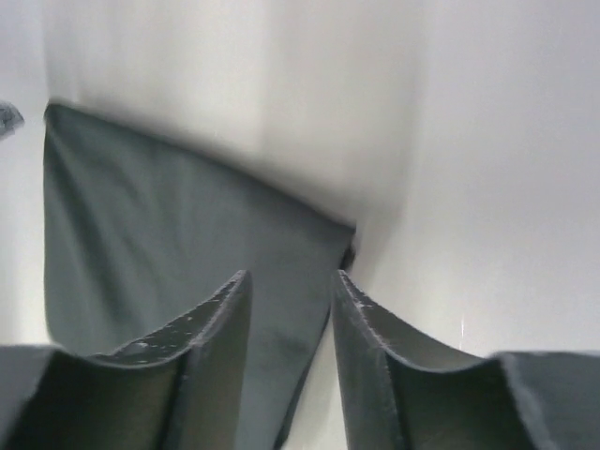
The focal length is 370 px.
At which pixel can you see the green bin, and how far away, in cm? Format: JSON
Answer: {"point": null, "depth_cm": null}
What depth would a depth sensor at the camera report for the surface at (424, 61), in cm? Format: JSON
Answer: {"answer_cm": 19.3}
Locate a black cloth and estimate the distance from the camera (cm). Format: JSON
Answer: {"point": [170, 216], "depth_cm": 26.4}
